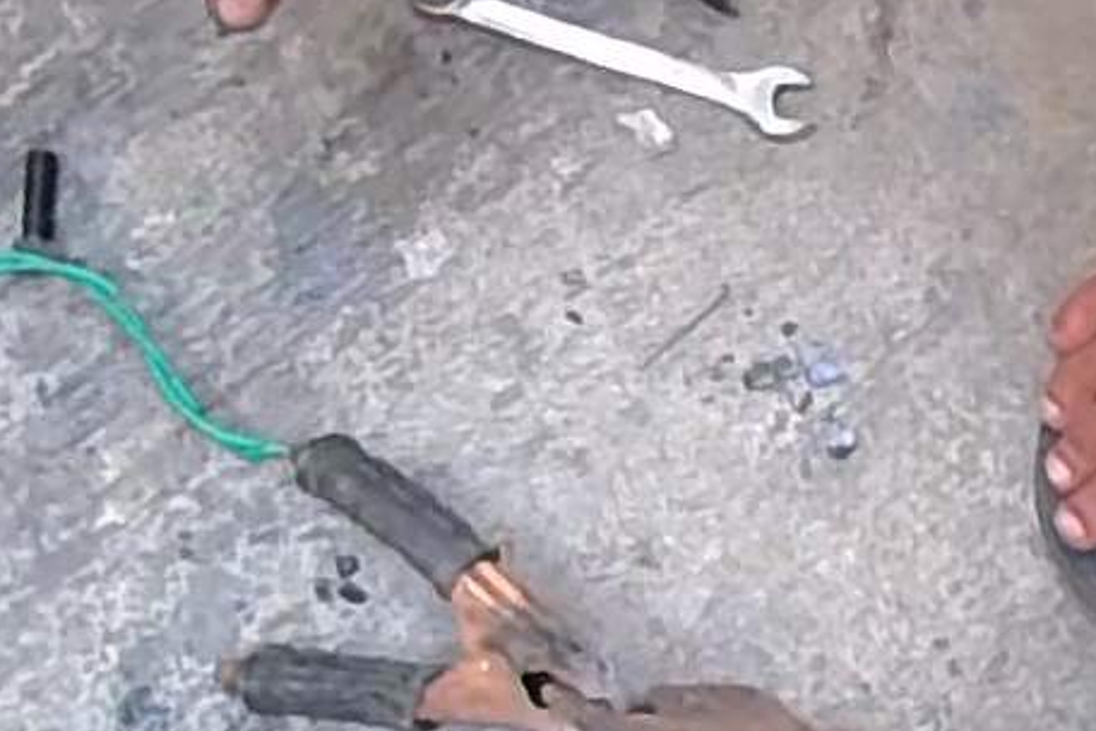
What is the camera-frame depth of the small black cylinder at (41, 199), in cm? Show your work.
Opposite edges: (42, 148), (37, 250)
True size across the line of sight ≈ 3.9 cm
Apparent size = √((42 - 37)² + (250 - 148)²) = 102 px
Focal length ≈ 1560 px
Distance = focal length · true size / apparent size = 1560 · 3.9 / 102 = 59.6 cm
